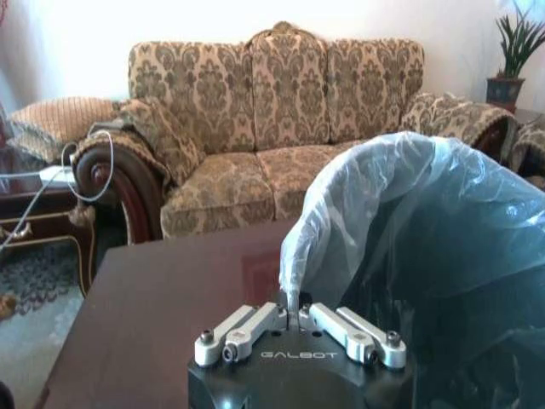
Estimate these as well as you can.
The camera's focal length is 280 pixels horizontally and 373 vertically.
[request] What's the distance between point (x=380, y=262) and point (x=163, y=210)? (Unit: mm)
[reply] 1138
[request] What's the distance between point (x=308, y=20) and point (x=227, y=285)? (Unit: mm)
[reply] 1836
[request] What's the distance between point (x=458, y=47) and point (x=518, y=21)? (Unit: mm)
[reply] 580
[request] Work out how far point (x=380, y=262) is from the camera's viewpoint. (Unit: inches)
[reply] 12.6
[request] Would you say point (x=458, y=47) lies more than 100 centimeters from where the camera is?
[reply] Yes
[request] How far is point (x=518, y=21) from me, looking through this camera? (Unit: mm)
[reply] 2447
